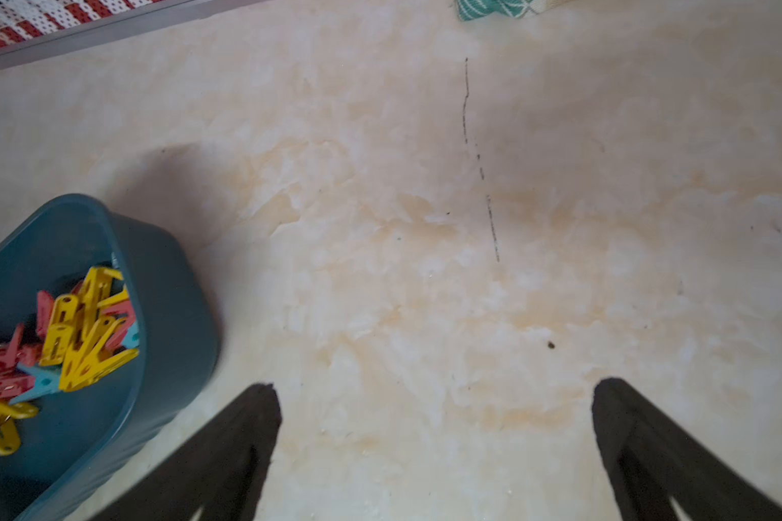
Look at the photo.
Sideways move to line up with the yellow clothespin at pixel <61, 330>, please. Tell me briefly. It's 27.7 cm to the left.
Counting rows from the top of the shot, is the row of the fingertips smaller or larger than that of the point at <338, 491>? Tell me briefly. The row number is smaller for the fingertips.
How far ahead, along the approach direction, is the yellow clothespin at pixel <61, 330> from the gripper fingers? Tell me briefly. 12.7 cm in the pointing direction.
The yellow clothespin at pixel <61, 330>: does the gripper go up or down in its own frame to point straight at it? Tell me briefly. It's down in the gripper's frame.
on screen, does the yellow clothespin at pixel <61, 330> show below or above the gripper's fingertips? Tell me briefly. The yellow clothespin at pixel <61, 330> appears above the gripper's fingertips in the picture.
